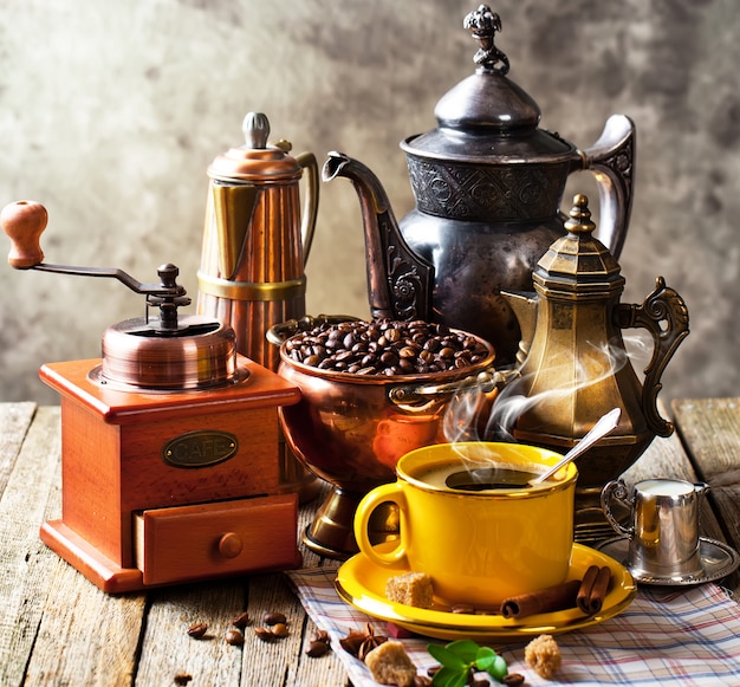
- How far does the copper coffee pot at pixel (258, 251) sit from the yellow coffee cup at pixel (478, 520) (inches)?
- 11.5in
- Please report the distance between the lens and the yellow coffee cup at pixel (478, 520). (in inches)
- 39.9in
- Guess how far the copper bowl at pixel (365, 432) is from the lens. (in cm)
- 111.1cm
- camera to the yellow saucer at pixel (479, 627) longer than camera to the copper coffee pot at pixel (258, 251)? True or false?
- false
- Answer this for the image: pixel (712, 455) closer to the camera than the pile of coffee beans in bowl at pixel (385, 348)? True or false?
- false
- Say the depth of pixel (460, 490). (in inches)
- 40.1in
